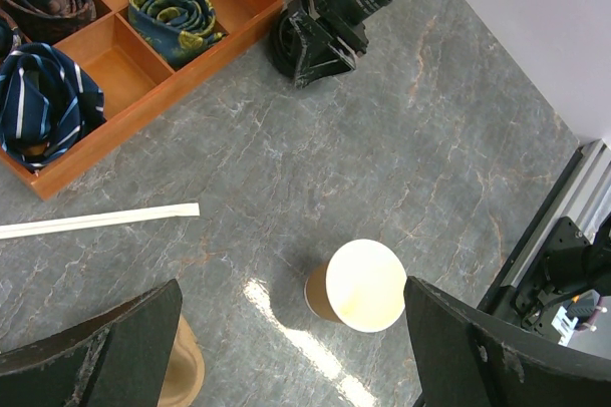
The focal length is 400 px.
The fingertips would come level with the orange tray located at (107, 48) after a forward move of 346 mm.
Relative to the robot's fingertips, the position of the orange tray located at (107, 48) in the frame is higher.
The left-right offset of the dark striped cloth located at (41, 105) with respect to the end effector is 212 mm to the left.
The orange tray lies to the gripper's left.
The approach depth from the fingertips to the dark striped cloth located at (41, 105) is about 216 mm.
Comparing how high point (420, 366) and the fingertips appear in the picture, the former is lower.
